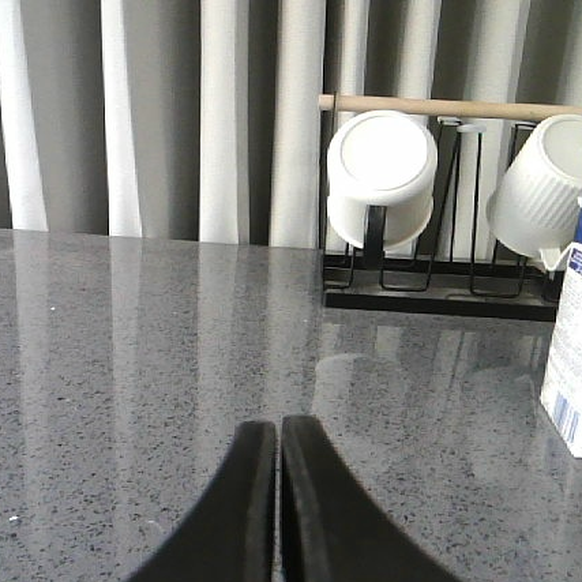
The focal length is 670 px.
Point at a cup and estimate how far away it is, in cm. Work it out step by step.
Pixel: (533, 205)
Endpoints: (516, 250), (577, 116)
Size in pixels = √((577 − 516)² + (250 − 116)²) = 147 px
Real size ≈ 11.5 cm
Distance = focal length × real size ÷ size in pixels = 670 × 11.5 ÷ 147 = 52.4 cm
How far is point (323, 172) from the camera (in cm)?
73.6
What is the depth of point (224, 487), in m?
0.088
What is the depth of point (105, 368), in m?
0.452
